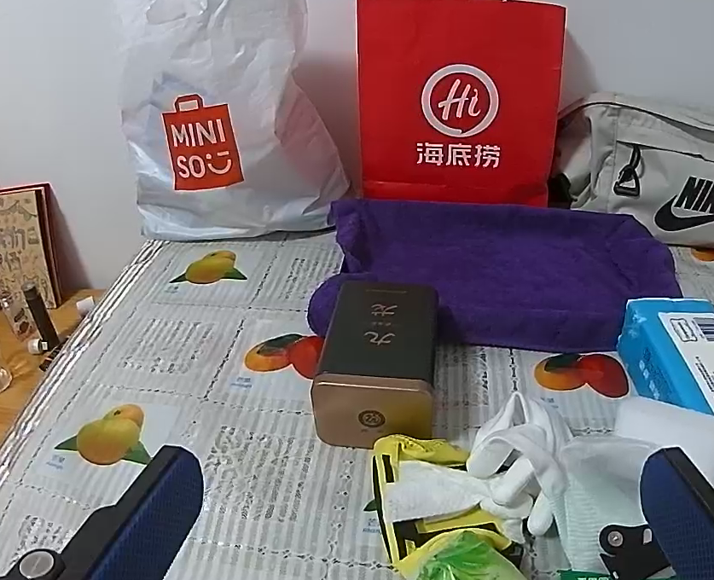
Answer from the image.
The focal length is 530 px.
For the spot at pixel <449, 501> versus the spot at pixel <197, 361>, closer to the camera is the spot at pixel <449, 501>.
Measured from the camera, the closer of the spot at pixel <508, 380> and the spot at pixel <647, 204> is the spot at pixel <508, 380>.
Behind the spot at pixel <374, 293>, at a greater camera distance, sits the spot at pixel <483, 255>, by 15.2 centimetres.
